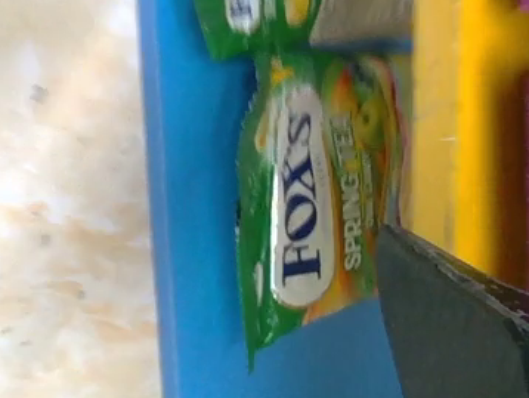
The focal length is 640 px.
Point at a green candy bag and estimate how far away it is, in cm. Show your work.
Position in the image: (324, 135)
Opposite edges: (324, 52), (324, 315)
Span in pixels = 315 − 52 = 263 px
Physical span ≈ 12.3 cm
Distance from the camera = focal length × physical span ÷ span in pixels = 640 × 12.3 ÷ 263 = 29.9 cm
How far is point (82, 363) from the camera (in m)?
0.264
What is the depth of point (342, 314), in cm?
34.2
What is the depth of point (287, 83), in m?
0.272
